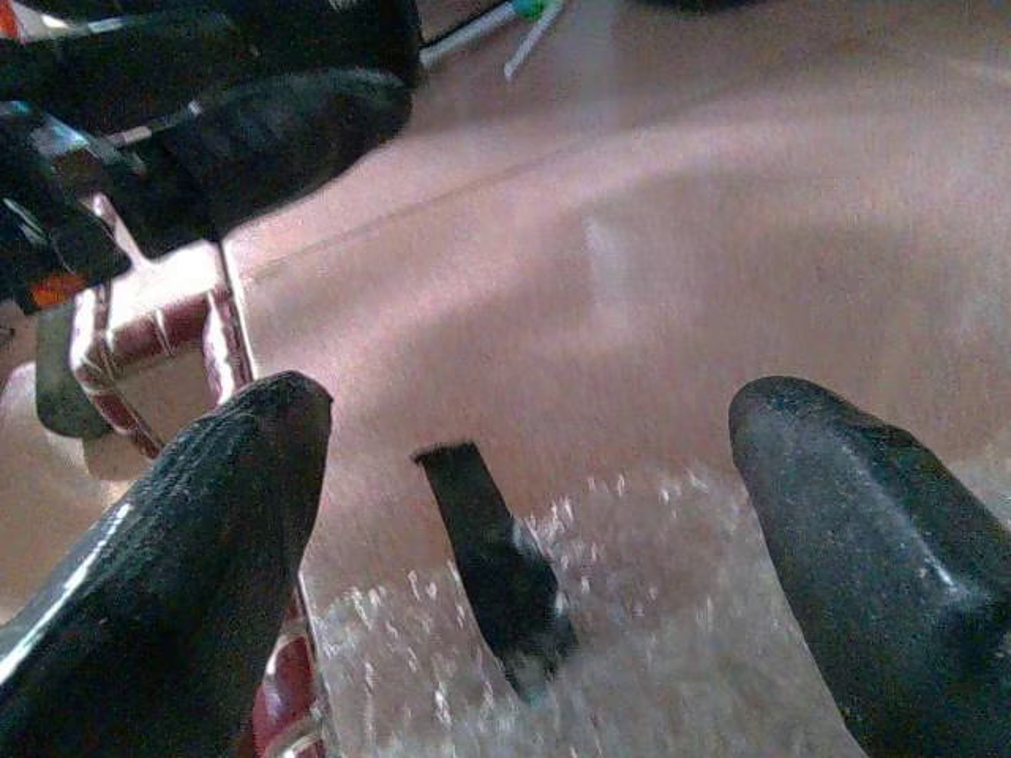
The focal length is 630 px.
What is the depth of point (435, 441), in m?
0.161
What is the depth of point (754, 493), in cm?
9.3
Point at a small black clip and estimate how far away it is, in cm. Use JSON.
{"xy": [493, 559], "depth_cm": 12.8}
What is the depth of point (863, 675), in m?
0.065
